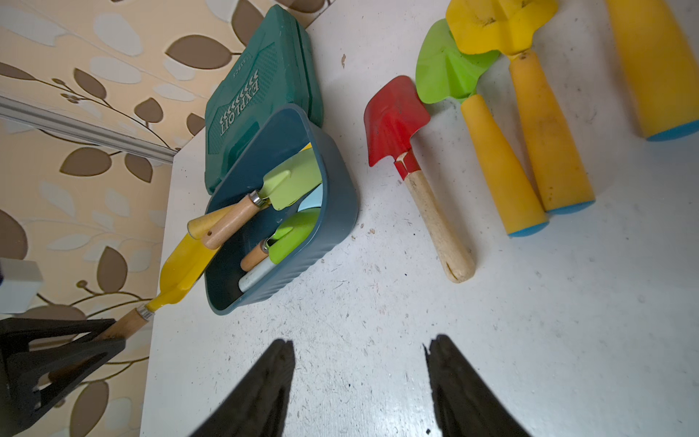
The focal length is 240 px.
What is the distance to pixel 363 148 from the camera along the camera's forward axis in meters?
0.282

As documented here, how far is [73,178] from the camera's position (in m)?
0.613

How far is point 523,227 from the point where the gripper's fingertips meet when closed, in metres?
0.134

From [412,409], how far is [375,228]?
150 mm

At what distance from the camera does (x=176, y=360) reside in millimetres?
505

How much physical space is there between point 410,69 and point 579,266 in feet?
0.720

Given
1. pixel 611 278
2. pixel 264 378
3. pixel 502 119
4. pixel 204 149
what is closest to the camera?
pixel 264 378

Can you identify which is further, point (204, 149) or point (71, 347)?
point (204, 149)

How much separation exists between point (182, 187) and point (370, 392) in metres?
0.650

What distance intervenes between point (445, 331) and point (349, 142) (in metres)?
0.212

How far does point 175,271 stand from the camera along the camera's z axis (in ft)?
0.935

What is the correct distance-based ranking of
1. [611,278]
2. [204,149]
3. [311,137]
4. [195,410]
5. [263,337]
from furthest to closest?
1. [204,149]
2. [195,410]
3. [263,337]
4. [311,137]
5. [611,278]

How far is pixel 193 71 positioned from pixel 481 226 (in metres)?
0.598

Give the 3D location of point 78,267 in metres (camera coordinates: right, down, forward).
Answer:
(-0.669, 0.121, 0.590)

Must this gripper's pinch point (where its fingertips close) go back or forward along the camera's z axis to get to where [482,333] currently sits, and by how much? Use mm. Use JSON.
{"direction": "forward", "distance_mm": 89}

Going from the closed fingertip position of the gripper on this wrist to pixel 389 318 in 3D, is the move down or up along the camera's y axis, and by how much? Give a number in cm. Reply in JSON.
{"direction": "down", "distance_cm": 4.2}

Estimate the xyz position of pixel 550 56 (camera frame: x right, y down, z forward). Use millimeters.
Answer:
(147, -111, 184)

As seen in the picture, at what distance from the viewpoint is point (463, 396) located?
6.5 centimetres

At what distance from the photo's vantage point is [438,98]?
0.702 feet

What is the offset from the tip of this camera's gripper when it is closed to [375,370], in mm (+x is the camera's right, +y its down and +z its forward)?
(19, 89, 137)

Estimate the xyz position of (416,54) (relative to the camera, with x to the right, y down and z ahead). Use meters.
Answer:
(0.064, -0.156, 0.258)

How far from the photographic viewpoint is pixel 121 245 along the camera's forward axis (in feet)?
2.156

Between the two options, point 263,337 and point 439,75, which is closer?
point 439,75

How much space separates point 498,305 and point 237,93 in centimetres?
42.2

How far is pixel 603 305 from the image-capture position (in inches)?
5.85

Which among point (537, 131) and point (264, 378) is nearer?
point (264, 378)

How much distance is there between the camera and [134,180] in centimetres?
70.6
